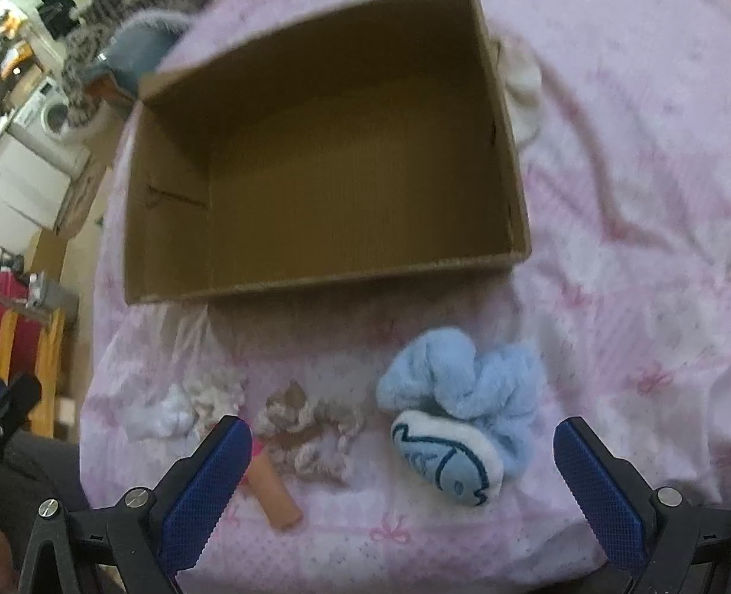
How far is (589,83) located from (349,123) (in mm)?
250

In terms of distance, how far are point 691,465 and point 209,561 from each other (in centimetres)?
34.2

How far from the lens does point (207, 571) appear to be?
0.681 ft

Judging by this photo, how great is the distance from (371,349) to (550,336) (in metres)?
0.121

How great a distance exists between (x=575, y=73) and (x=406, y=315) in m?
0.317

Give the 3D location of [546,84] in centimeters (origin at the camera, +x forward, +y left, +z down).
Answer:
(29.1, -17.6, -22.0)

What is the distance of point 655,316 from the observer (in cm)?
18.0

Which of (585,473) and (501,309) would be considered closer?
(585,473)

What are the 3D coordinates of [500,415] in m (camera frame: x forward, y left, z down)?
(0.166, -0.066, 0.059)

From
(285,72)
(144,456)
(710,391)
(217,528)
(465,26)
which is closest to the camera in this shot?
(710,391)

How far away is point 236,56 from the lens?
0.732 ft

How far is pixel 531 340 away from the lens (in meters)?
0.206

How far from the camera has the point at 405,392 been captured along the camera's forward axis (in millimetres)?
182

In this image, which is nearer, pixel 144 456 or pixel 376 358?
pixel 376 358

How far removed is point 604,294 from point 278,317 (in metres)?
0.243

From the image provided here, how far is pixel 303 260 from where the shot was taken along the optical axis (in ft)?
0.970

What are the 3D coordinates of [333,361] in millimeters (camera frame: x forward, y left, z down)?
(260, 23, 46)

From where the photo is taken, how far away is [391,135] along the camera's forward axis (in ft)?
0.914

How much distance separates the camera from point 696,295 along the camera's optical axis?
164mm

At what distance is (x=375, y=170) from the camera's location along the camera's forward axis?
0.925 ft

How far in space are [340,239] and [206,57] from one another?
1.682 feet

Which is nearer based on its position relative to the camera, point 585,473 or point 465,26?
point 585,473

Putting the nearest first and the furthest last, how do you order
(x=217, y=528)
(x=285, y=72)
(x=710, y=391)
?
1. (x=710, y=391)
2. (x=217, y=528)
3. (x=285, y=72)
